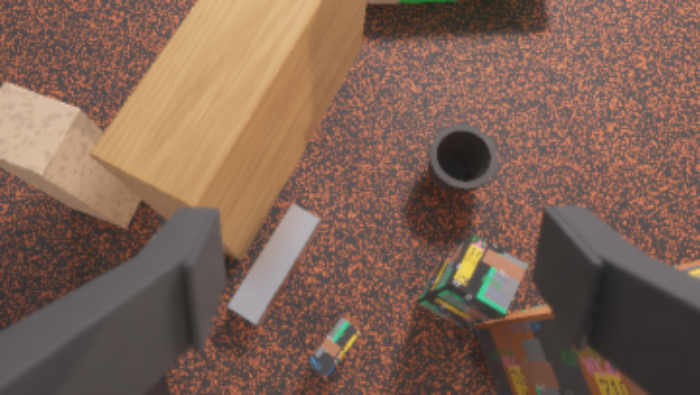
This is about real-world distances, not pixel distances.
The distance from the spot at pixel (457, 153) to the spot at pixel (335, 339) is 171 mm.
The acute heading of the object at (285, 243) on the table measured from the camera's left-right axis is 60 deg.
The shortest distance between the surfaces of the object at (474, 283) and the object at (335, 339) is 49 mm.
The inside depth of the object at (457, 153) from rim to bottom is 36 mm.
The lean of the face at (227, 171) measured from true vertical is 1 deg.
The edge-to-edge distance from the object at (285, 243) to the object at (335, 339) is 40 mm.
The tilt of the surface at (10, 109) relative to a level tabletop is 0 deg.
